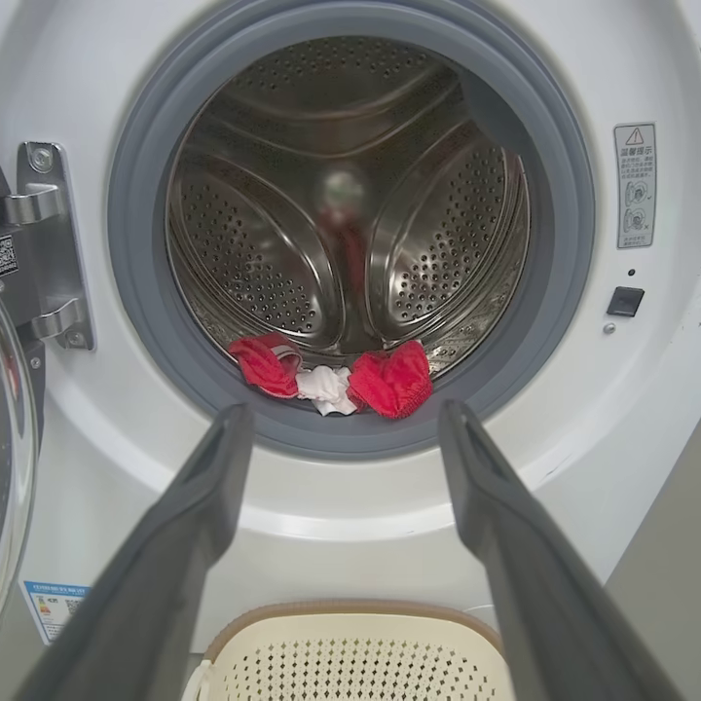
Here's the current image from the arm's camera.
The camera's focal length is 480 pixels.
The true width of the clothes is 3.0 inches.
The range from the camera to the clothes is 17.4 inches.
